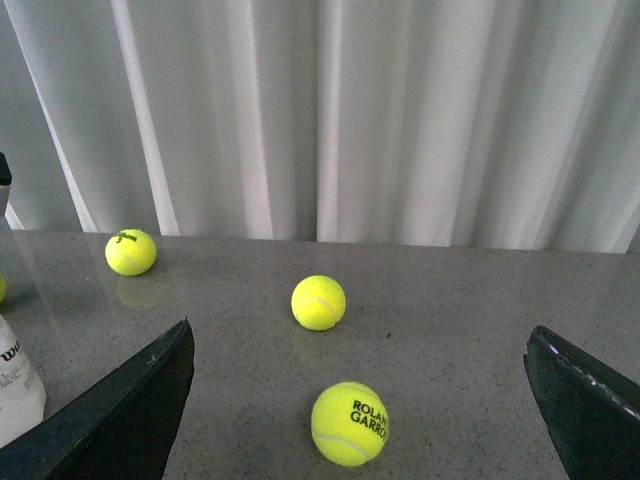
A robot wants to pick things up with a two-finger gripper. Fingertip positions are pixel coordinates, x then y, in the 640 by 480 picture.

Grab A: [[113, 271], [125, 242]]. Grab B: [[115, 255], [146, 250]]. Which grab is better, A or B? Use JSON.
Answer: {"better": "A", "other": "too_narrow"}

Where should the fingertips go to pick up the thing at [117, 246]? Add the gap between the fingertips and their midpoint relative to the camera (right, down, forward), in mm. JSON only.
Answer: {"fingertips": [[105, 267], [160, 242]], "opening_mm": 89, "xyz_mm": [-275, 14, 586]}

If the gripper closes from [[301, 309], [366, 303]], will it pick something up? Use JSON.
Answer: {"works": false, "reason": "finger_hits_object"}

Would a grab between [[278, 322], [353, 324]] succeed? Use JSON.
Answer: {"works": false, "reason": "slips"}

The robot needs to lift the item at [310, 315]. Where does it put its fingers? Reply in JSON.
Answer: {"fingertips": [[283, 301], [354, 306]]}

